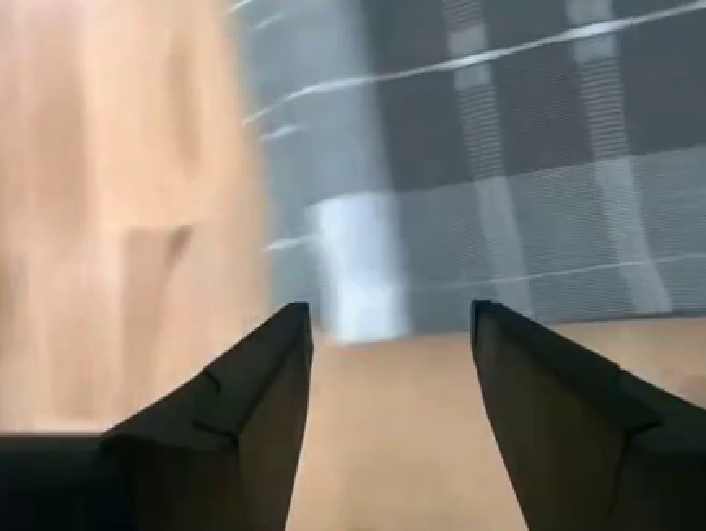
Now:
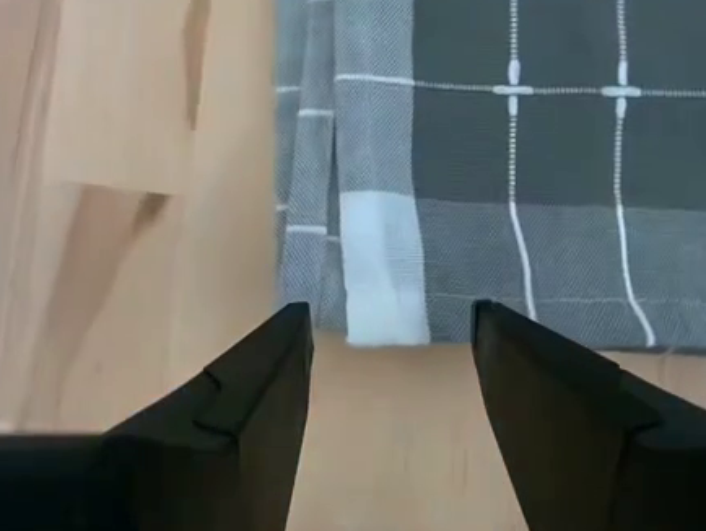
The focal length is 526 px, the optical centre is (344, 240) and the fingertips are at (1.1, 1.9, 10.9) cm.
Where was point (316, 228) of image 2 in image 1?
[305, 237]
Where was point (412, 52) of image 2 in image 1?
[365, 48]
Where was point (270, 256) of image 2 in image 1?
[272, 268]
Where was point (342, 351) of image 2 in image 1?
[335, 348]
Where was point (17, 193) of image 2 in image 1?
[86, 244]
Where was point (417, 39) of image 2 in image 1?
[368, 33]
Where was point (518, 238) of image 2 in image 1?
[500, 214]
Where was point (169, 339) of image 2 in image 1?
[212, 344]
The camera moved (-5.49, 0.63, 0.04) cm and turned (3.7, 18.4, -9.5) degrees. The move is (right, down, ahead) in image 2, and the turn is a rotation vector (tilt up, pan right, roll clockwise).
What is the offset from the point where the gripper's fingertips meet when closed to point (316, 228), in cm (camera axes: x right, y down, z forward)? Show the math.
Match in image 1: (305, 237)
Lens distortion: small
Without the rotation = (305, 237) rotated by (-3.7, -18.4, 9.5) degrees = (123, 250)
Disparity in x = 123 − 316 = -193 px
Pixels from centre = 123 − 344 = -221 px
Depth = (focal length × move right − pixels from centre × move ahead) ÷ disparity = (526 × (-5.49) − (-221) × 0.04) ÷ (-193) = (-2887.74 − (-8.84)) ÷ (-193) = -2878.9 ÷ (-193) = 14.9 cm
Right of the camera = (x − centre x) × depth ÷ focal length = (316 − 344) × 14.9 ÷ 526 = -0.8 cm
Down from the camera = (y − centre y) × depth ÷ focal length = (228 − 240) × 14.9 ÷ 526 = -0.3 cm
From the fingertips = (right, down, depth) − fingertips = (-0.8, -0.3, 14.9) − (1.1, 1.9, 10.9) = (-1.9, -2.2, 4.0) cm
Would the fingertips close on that exact spot? no
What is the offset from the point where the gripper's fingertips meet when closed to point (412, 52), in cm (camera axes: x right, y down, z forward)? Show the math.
Match in image 1: (365, 48)
Lens distortion: small
Without the rotation = (365, 48) rotated by (-3.7, -18.4, 9.5) degrees = (224, 73)
Disparity in x = 224 − 412 = -188 px
Pixels from centre = 224 − 344 = -120 px
Depth = (focal length × move right − pixels from centre × move ahead) ÷ disparity = (526 × (-5.49) − (-120) × 0.04) ÷ (-188) = (-2887.74 − (-4.8)) ÷ (-188) = -2882.94 ÷ (-188) = 15.3 cm
Right of the camera = (x − centre x) × depth ÷ focal length = (412 − 344) × 15.3 ÷ 526 = 2.0 cm
Down from the camera = (y − centre y) × depth ÷ focal length = (52 − 240) × 15.3 ÷ 526 = -5.5 cm
From the fingertips = (right, down, depth) − fingertips = (2.0, -5.5, 15.3) − (1.1, 1.9, 10.9) = (0.9, -7.4, 4.4) cm
Would the fingertips close on that exact spot? no
